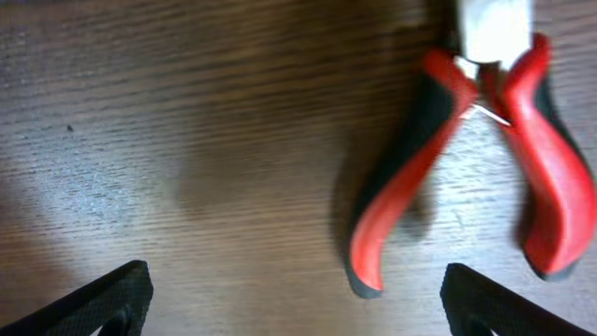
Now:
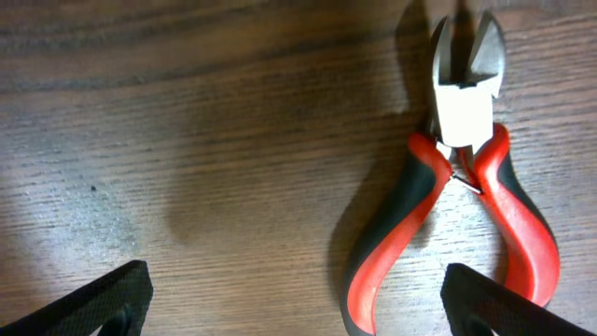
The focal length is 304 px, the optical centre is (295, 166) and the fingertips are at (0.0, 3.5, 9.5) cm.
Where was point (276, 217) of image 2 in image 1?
[270, 161]
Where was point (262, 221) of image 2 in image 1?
[255, 165]
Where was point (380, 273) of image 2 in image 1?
[387, 224]
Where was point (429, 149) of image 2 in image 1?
[447, 70]
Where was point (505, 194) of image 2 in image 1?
[538, 122]
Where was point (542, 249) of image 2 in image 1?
[579, 195]
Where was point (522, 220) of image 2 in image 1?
[558, 157]
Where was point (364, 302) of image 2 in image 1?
[370, 258]
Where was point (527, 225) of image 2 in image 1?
[563, 163]
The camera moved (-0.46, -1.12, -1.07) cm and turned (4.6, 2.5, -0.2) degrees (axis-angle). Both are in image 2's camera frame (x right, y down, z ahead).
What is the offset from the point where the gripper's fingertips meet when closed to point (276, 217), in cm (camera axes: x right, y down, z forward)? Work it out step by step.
In image 1: (270, 161)
Lens distortion: small
Corrected for the turn = (270, 161) rotated by (-4.6, -2.5, 0.2) degrees = (256, 185)
Disparity in y = 185 - 217 = -32 px
Pixels from centre = 185 - 166 = 19 px
Depth = (focal length · move down - pixels from centre · move ahead) / disparity = (304 · (-1.12) - 19 · (-1.07)) / (-32) = (-340.48 - (-20.33)) / (-32) = -320.15 / (-32) = 10.0 cm
Right of the camera = (x - centre x) · depth / focal length = (276 - 295) · 10.0 / 304 = -0.6 cm
Down from the camera = (y - centre y) · depth / focal length = (217 - 166) · 10.0 / 304 = 1.7 cm
From the fingertips = (right, down, depth) - fingertips = (-0.6, 1.7, 10.0) - (0.0, 3.5, 9.5) = (-0.6, -1.8, 0.5) cm
Between the fingers? maybe
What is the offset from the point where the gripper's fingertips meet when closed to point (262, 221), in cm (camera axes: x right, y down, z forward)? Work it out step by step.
In image 1: (255, 165)
Lens distortion: small
Corrected for the turn = (255, 165) rotated by (-4.6, -2.5, 0.2) degrees = (241, 189)
Disparity in y = 189 - 221 = -32 px
Pixels from centre = 189 - 166 = 23 px
Depth = (focal length · move down - pixels from centre · move ahead) / disparity = (304 · (-1.12) - 23 · (-1.07)) / (-32) = (-340.48 - (-24.61)) / (-32) = -315.87 / (-32) = 9.9 cm
Right of the camera = (x - centre x) · depth / focal length = (262 - 295) · 9.9 / 304 = -1.1 cm
Down from the camera = (y - centre y) · depth / focal length = (221 - 166) · 9.9 / 304 = 1.8 cm
From the fingertips = (right, down, depth) - fingertips = (-1.1, 1.8, 9.9) - (0.0, 3.5, 9.5) = (-1.1, -1.7, 0.4) cm
Between the fingers? maybe
